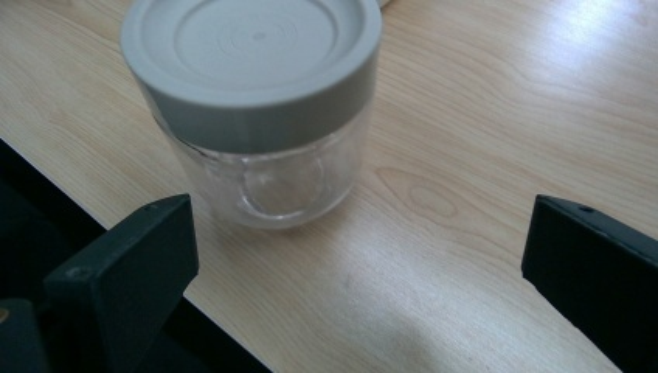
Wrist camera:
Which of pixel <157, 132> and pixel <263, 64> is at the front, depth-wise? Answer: pixel <263, 64>
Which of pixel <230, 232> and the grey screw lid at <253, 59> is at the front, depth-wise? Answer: the grey screw lid at <253, 59>
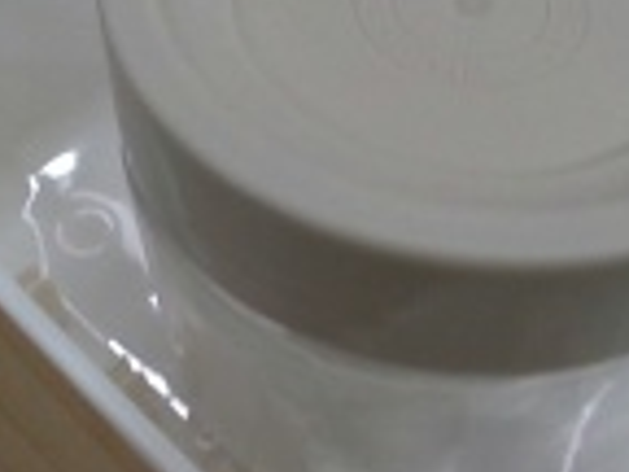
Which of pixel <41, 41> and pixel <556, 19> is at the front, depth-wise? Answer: pixel <556, 19>
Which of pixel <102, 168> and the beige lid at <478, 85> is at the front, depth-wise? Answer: the beige lid at <478, 85>
